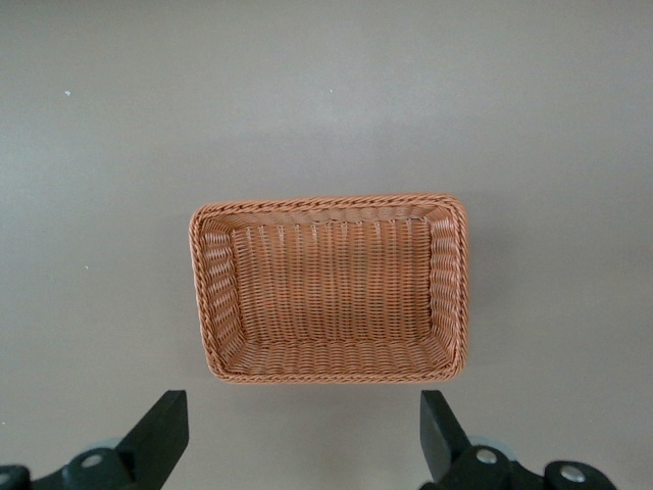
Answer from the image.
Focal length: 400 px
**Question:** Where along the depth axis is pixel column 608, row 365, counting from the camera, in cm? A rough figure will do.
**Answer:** 54 cm

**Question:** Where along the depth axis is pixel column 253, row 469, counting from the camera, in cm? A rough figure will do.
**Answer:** 61 cm

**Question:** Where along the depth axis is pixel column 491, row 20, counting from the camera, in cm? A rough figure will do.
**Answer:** 48 cm

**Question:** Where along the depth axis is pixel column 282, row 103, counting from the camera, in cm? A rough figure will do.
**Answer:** 51 cm

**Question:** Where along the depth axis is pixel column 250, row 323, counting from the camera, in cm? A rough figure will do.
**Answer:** 57 cm

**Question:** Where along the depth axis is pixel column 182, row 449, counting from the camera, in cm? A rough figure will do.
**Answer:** 14 cm

